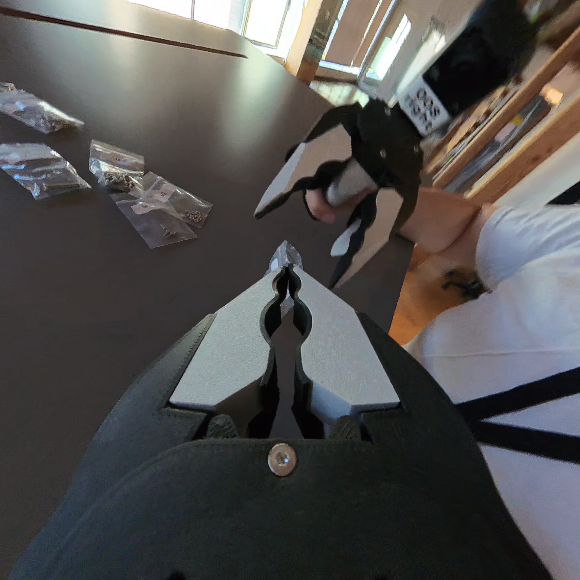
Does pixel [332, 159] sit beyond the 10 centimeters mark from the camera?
yep
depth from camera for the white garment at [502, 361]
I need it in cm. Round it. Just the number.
20
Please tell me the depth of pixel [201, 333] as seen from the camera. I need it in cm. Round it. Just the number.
9
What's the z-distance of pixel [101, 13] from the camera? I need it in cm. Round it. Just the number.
41
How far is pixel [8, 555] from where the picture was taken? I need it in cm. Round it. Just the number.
9
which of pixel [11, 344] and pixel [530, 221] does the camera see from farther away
pixel [530, 221]
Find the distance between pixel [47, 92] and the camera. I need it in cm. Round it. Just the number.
24
